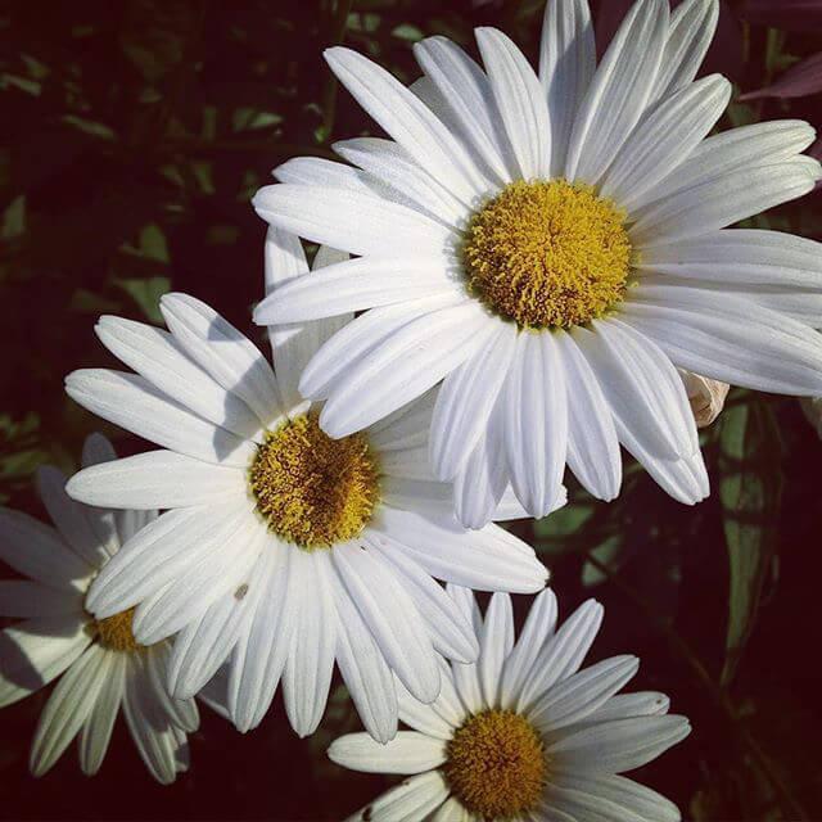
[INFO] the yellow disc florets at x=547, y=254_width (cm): 2
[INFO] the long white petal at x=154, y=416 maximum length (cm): 3
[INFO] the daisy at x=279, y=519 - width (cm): 7
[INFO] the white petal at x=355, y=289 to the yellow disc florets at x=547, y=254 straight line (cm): 3
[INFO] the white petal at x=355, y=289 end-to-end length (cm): 3
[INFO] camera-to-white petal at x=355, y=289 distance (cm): 20
